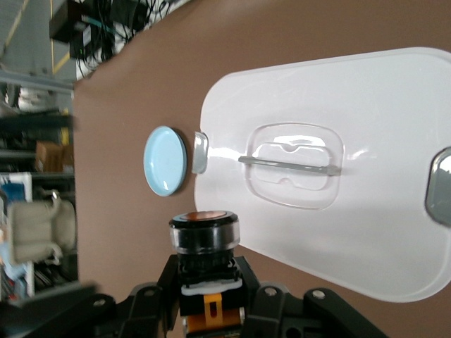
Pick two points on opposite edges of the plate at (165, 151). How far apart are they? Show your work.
True size: about 17.7 cm
Edges: (165, 126), (165, 196)
Size in the image = 196 - 126 = 70 px
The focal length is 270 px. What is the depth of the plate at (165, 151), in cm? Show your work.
Distance = focal length * true size / size in the image = 270 * 17.7 / 70 = 68.3 cm
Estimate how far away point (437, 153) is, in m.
0.223
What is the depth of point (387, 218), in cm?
24.9
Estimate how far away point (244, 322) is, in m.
0.090
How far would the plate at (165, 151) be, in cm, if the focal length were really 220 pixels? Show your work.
Distance = focal length * true size / size in the image = 220 * 17.7 / 70 = 55.6 cm
